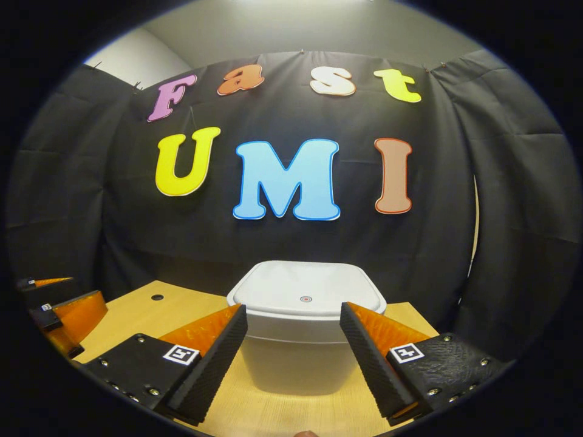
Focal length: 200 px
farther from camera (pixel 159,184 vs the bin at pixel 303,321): Pixel 159,184.
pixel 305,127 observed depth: 24.1 inches.
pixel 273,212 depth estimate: 24.5 inches.
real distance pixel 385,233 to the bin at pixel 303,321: 21.9 inches.
